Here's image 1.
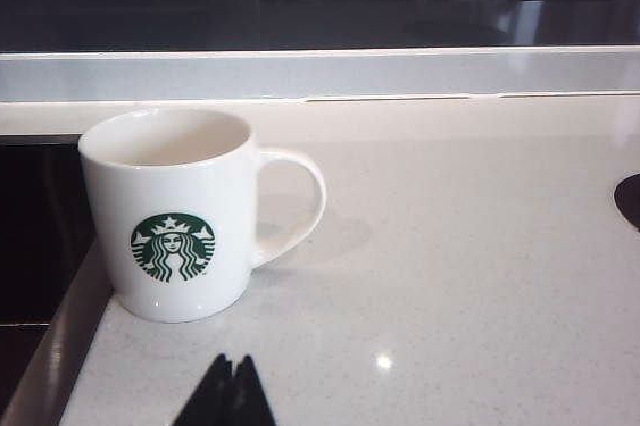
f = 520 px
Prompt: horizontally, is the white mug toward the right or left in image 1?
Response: left

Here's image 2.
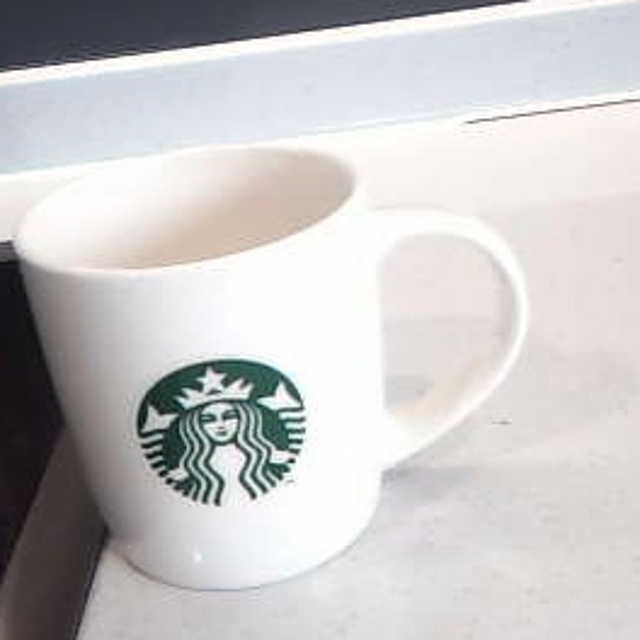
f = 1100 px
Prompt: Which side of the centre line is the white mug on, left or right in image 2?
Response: left

